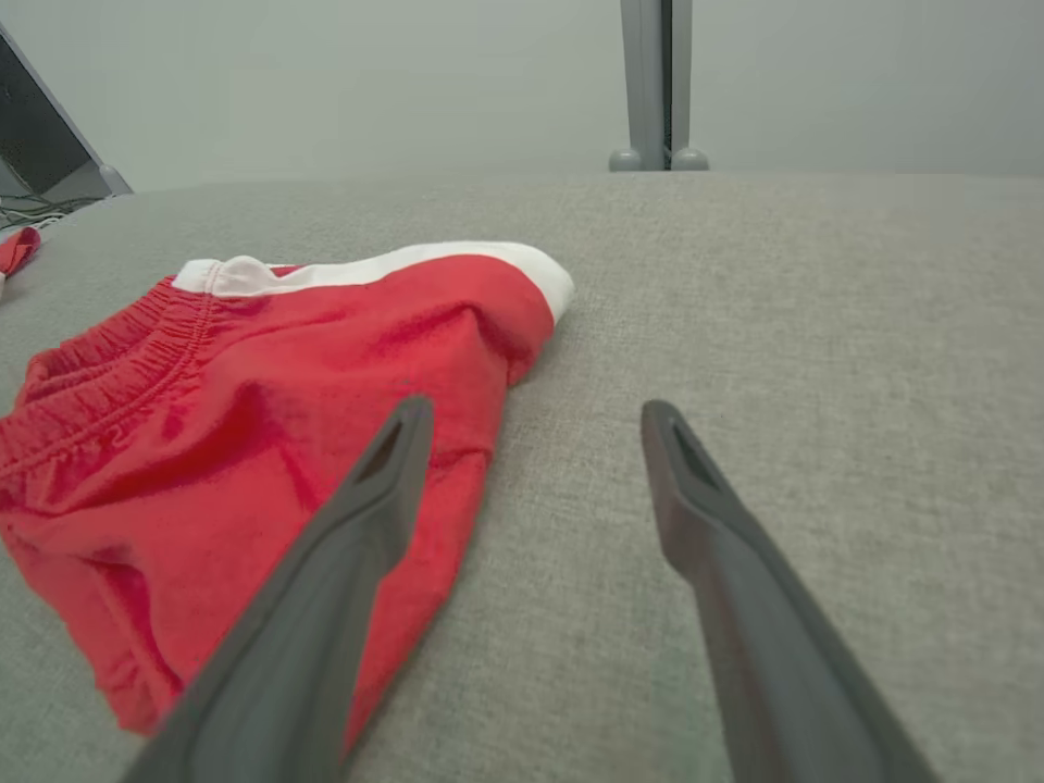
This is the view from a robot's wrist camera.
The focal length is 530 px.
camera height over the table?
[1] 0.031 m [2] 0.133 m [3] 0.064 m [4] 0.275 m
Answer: 2
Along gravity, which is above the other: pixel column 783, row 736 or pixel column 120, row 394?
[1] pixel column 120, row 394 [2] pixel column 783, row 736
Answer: 2
